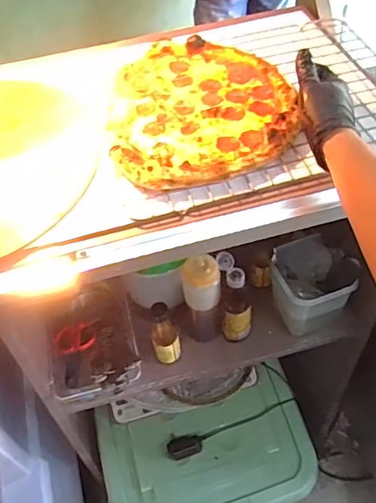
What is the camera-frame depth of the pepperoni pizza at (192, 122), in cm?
70.9
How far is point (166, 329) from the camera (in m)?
0.887
